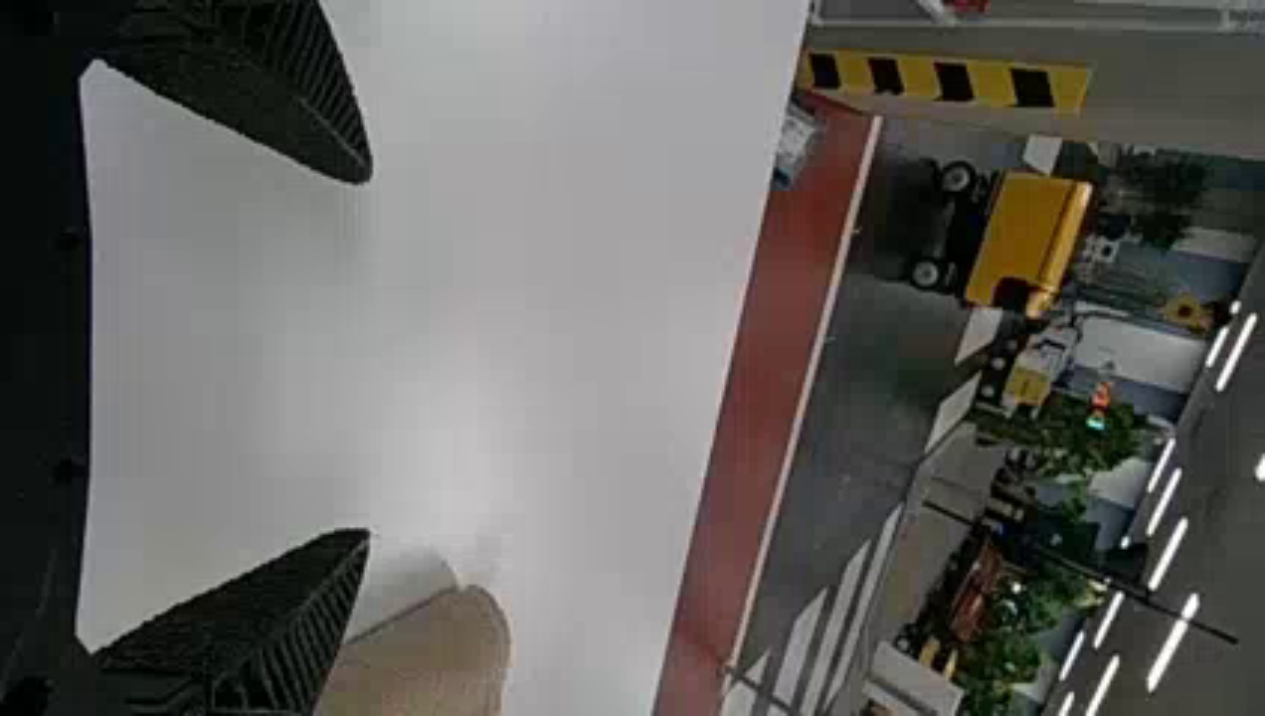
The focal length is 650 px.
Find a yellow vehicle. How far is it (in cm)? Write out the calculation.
Pixel: (1021, 210)
Opposite edges: (981, 302), (1018, 173)
Apparent size = √((1018 - 981)² + (302 - 173)²) = 134 px
Physical size ≈ 70.3 cm
Depth = focal length × physical size / apparent size = 650 × 70.3 / 134 = 341.0 cm
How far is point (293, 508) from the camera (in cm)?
25.1
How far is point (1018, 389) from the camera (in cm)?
752.3
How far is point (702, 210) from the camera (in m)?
0.410
